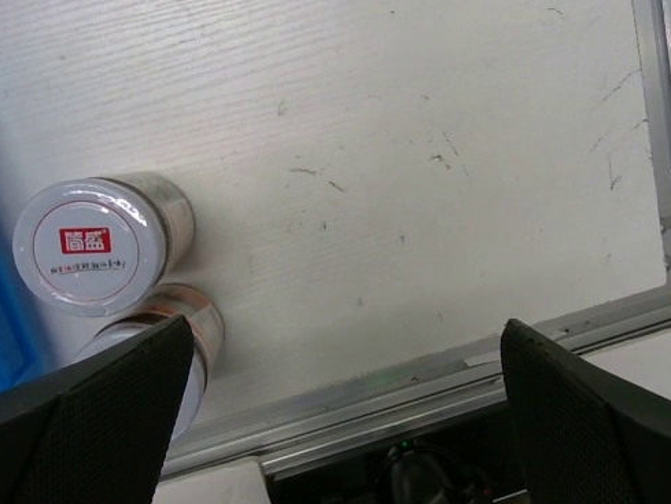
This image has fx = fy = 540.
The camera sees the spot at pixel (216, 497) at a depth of 36 cm.
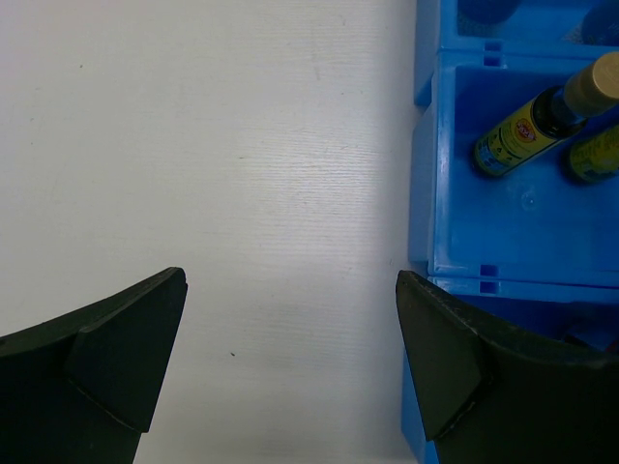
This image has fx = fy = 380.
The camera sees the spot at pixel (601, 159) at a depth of 31 cm.
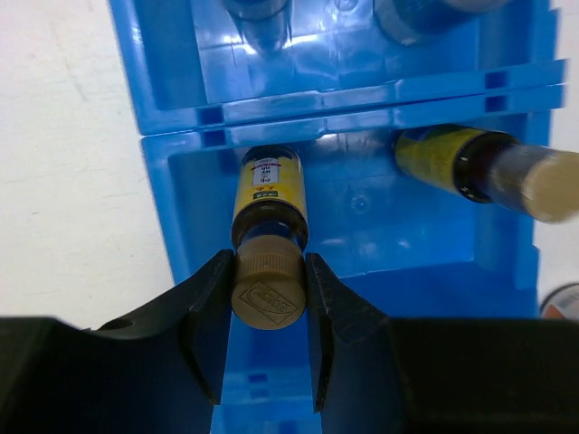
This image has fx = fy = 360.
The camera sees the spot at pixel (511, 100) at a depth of 17 cm.
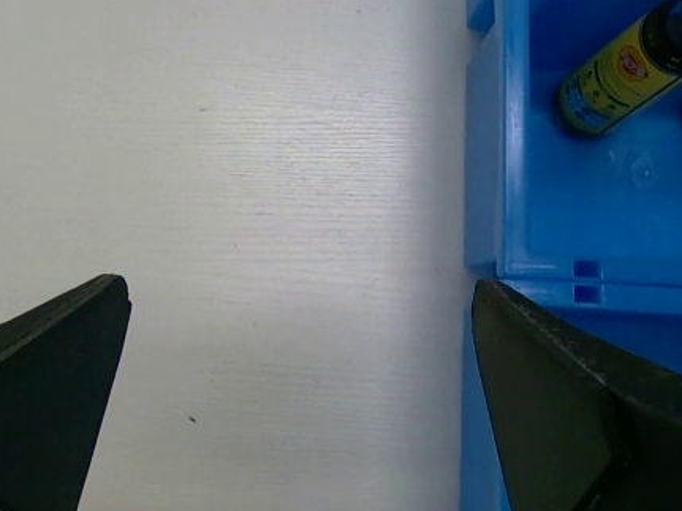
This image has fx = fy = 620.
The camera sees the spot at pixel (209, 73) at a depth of 38 cm.
